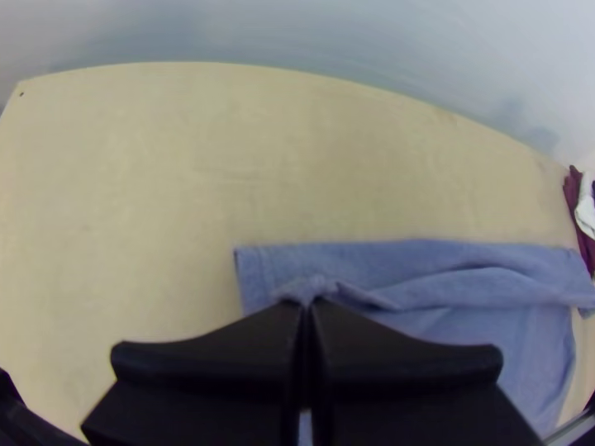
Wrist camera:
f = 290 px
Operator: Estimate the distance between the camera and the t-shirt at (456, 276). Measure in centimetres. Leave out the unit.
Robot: 24.6
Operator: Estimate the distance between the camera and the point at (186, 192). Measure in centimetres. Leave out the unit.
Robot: 21.9
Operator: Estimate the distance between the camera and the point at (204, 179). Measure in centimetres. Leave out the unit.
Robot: 22.7
